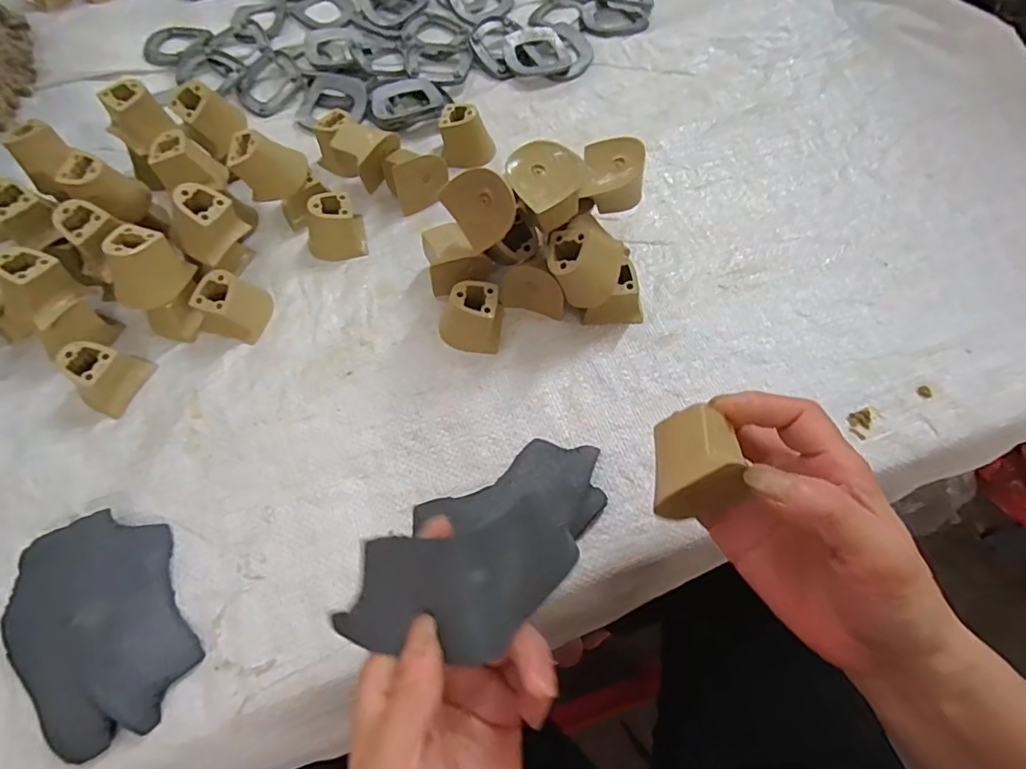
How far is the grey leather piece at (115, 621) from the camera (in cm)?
29.6
